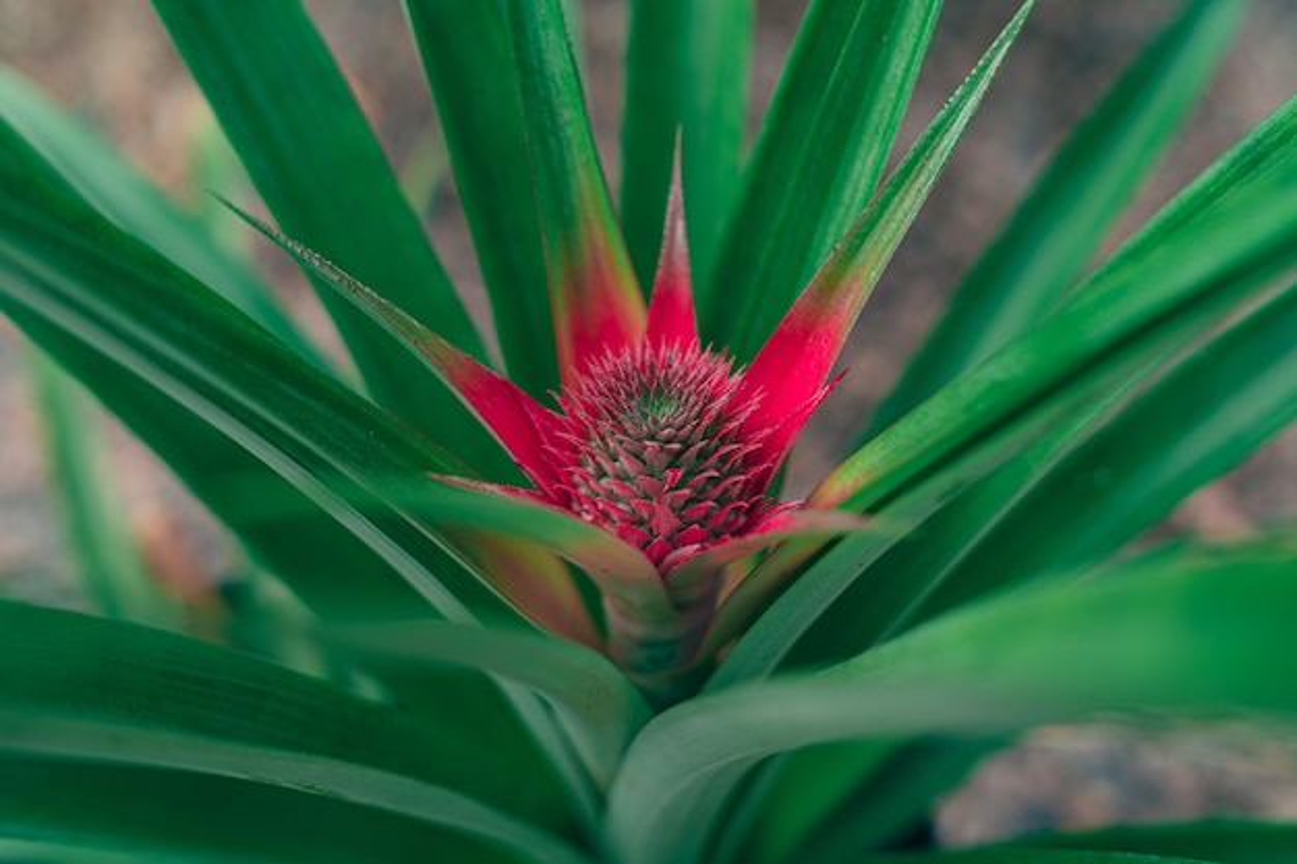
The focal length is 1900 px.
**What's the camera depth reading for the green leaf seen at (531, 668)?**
47.8 cm

